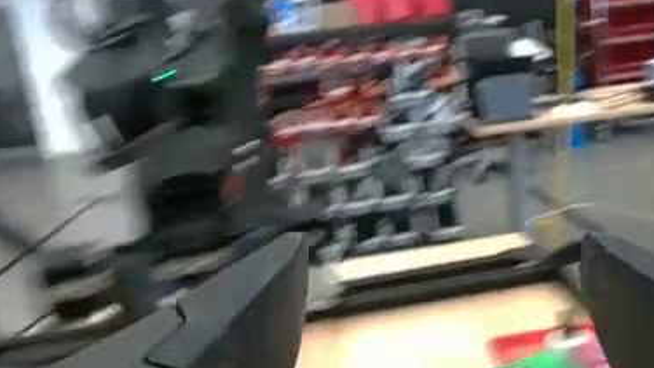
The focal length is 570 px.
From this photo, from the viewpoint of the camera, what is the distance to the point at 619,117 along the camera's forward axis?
2197 mm

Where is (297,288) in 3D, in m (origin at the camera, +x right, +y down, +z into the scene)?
(-0.005, 0.017, 0.098)

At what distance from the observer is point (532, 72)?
2185mm

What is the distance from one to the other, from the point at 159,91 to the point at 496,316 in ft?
1.608

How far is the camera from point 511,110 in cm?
220.4

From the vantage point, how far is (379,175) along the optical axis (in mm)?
2350

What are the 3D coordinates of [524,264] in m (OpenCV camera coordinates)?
(0.275, 0.112, 0.770)

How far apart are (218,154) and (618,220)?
3092 mm

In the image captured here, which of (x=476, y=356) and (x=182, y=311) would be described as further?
(x=476, y=356)

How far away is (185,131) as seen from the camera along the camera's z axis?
1.308 feet

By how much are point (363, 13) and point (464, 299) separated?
5.800ft

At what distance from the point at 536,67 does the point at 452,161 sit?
1.745 ft

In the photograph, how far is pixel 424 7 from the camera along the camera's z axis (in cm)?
228.6

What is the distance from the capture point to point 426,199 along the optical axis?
90.58 inches

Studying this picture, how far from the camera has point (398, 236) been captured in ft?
7.706

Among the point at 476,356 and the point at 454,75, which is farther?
the point at 454,75

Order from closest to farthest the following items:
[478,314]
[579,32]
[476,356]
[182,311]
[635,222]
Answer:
[182,311]
[476,356]
[478,314]
[635,222]
[579,32]

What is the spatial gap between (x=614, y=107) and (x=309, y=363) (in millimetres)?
2050

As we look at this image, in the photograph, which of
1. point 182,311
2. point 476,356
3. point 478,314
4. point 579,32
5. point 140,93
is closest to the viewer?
point 182,311

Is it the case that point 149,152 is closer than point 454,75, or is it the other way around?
point 149,152

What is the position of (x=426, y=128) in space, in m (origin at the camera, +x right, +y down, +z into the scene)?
(0.400, -0.223, 2.227)

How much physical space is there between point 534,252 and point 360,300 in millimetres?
257

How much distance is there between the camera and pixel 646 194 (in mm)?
3285
